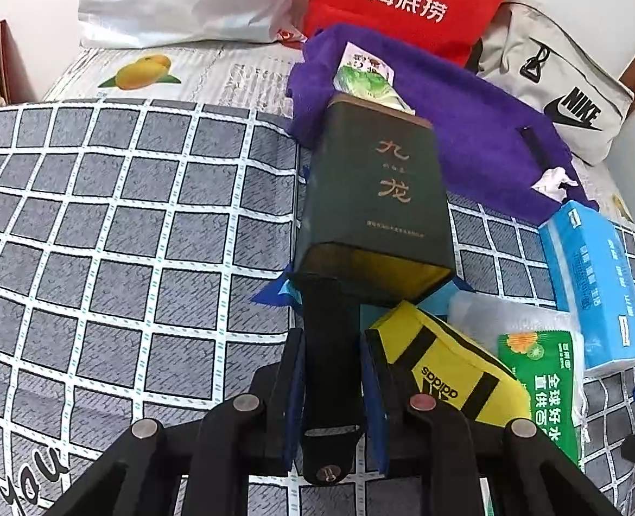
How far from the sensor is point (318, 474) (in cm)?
11.5

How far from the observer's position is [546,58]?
12.94 inches

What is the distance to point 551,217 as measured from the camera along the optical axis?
270 mm

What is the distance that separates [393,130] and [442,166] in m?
0.075

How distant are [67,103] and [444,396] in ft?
1.129

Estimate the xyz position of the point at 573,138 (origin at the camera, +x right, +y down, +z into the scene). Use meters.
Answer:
(0.413, -0.194, 0.396)

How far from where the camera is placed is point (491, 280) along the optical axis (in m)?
0.240

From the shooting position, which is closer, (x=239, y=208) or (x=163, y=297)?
(x=163, y=297)

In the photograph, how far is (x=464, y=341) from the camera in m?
0.182

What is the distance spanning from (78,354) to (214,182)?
0.141m

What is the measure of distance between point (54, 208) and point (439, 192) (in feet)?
0.845

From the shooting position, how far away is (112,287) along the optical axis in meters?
0.170

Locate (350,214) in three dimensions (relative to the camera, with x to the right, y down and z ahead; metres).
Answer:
(0.016, -0.021, 0.159)

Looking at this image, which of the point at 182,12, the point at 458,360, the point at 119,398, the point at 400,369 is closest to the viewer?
the point at 400,369

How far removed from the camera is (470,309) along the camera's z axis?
0.706ft

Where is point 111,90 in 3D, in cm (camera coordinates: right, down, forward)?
(-19.7, -15.6, 24.2)

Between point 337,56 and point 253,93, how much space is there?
10.0 cm

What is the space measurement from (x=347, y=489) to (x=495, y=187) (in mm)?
258

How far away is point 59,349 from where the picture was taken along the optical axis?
5.65 inches

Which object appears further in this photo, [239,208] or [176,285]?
[239,208]

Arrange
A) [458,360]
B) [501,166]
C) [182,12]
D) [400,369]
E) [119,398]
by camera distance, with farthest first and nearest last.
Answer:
1. [501,166]
2. [182,12]
3. [458,360]
4. [119,398]
5. [400,369]

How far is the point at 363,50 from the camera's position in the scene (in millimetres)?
334
